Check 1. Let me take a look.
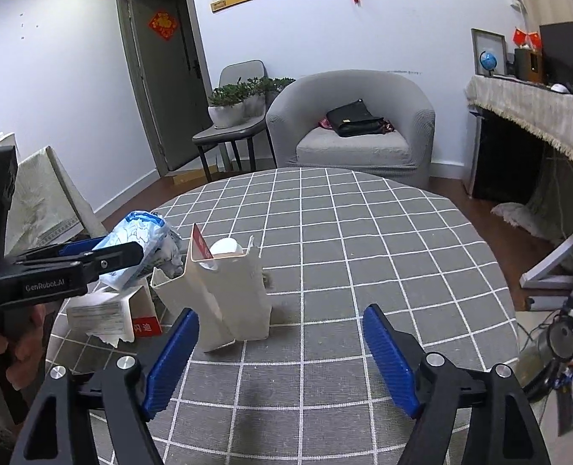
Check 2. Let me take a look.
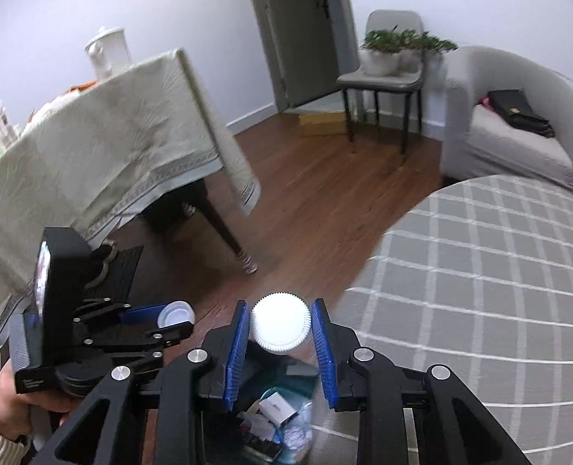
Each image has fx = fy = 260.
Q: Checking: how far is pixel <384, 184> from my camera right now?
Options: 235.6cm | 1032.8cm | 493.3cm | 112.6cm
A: 112.6cm
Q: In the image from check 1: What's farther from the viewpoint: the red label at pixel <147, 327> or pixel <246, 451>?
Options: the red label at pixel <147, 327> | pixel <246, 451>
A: the red label at pixel <147, 327>
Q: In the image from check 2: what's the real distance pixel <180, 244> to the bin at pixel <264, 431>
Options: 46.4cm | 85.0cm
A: 85.0cm
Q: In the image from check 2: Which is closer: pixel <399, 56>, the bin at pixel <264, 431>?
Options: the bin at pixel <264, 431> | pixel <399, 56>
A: the bin at pixel <264, 431>
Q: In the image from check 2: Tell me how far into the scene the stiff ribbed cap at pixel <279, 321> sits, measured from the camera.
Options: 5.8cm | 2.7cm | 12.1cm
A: 12.1cm
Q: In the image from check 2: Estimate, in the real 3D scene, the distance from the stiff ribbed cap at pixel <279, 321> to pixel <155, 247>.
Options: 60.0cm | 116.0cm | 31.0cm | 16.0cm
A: 116.0cm
